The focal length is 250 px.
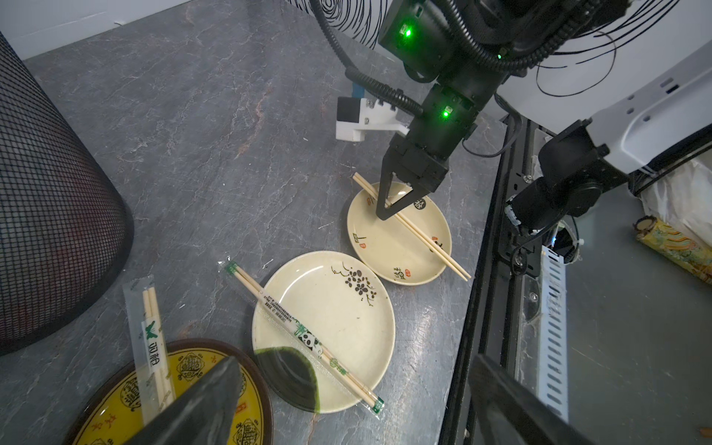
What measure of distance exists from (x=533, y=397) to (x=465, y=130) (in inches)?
9.47

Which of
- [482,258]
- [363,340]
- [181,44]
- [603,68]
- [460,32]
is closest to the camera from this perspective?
[460,32]

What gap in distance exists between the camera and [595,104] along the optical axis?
0.517 m

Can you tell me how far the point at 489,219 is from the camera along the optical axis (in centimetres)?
42.4

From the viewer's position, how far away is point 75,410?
204 millimetres

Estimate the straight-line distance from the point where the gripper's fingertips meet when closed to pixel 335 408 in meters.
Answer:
0.174

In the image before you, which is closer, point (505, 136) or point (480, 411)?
point (480, 411)

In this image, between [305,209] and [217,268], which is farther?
[305,209]

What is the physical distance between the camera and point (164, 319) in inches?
9.76

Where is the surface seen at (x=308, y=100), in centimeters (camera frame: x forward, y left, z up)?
(45.1, 8.1, 21.1)

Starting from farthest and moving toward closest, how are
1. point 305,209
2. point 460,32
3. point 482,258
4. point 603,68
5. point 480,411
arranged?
point 603,68 > point 482,258 > point 305,209 > point 460,32 > point 480,411

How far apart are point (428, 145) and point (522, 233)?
9.76 inches

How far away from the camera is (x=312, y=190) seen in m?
0.360

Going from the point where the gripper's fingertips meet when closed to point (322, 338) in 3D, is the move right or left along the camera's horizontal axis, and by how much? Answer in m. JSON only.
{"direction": "left", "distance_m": 0.034}

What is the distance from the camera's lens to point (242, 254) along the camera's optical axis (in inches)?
11.61

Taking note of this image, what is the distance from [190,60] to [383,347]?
0.525 meters

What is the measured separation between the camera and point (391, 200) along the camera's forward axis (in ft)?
1.067

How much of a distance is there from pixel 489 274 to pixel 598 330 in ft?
0.554

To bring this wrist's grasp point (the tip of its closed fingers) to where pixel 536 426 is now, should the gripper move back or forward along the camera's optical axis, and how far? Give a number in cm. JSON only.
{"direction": "back", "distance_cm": 3.4}

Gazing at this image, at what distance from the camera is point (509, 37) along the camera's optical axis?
185 millimetres

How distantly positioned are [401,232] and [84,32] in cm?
61.2

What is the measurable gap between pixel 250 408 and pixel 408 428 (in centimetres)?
15.6

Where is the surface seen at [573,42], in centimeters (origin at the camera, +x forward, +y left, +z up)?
(47.1, -41.7, 32.5)

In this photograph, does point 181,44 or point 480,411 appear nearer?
point 480,411

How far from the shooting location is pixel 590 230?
45.2 centimetres

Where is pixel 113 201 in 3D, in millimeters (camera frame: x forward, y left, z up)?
(249, 241, 22)

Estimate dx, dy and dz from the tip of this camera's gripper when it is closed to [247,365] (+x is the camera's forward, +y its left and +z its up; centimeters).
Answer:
(13.8, 10.0, -7.2)
